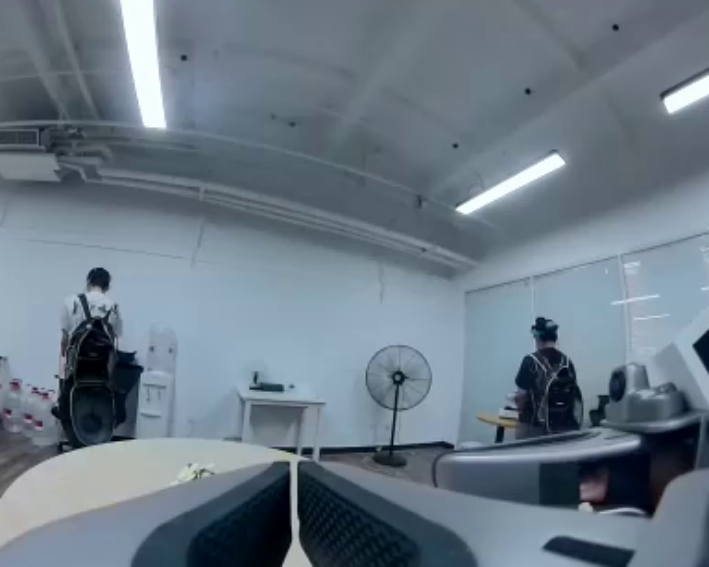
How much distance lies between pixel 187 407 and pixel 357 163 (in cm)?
333.1

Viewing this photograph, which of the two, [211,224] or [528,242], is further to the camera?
[528,242]

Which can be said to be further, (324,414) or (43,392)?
(324,414)

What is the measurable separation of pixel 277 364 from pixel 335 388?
74.2cm

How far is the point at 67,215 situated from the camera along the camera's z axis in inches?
79.95

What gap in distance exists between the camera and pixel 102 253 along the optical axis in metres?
2.167

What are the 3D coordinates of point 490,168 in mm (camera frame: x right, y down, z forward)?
(1639, -1381, 3267)

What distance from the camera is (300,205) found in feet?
9.575

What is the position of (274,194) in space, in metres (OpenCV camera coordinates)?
(-0.869, -1.019, 3.030)

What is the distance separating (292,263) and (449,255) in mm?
2158

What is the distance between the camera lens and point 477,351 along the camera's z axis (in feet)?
12.828

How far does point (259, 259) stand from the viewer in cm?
302.5

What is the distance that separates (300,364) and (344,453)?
1.224 meters

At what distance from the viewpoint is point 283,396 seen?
98.60 inches

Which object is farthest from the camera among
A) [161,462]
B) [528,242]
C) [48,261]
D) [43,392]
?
[528,242]

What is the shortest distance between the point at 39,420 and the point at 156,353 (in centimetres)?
133.6

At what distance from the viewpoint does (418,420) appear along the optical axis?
3484 mm

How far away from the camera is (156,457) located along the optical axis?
65.5cm

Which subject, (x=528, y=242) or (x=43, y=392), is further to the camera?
(x=528, y=242)

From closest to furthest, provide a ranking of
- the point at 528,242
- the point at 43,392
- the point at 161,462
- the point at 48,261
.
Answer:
the point at 161,462
the point at 43,392
the point at 48,261
the point at 528,242

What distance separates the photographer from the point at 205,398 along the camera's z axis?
2.348 metres

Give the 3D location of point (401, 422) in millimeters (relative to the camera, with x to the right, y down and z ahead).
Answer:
(663, 1758, 3359)

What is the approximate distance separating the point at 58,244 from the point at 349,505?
3.581 metres
